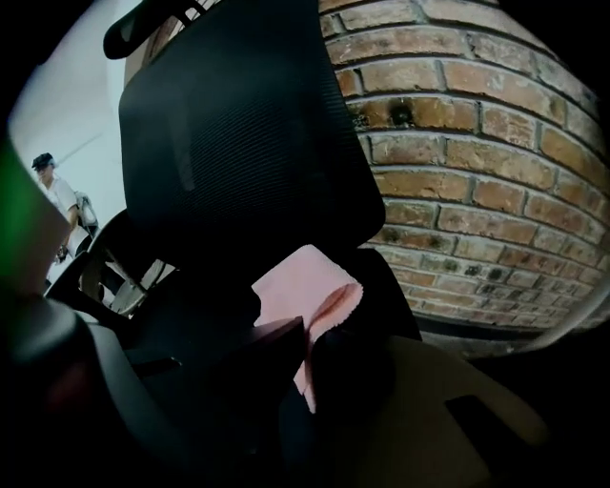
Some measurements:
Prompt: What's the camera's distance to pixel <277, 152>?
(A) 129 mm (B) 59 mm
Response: A

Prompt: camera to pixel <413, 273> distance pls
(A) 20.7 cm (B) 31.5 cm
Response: B

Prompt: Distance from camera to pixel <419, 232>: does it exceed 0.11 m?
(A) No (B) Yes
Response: B

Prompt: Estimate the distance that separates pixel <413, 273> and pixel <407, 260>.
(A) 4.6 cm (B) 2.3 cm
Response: A

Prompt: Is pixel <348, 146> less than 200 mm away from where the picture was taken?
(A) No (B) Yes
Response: B

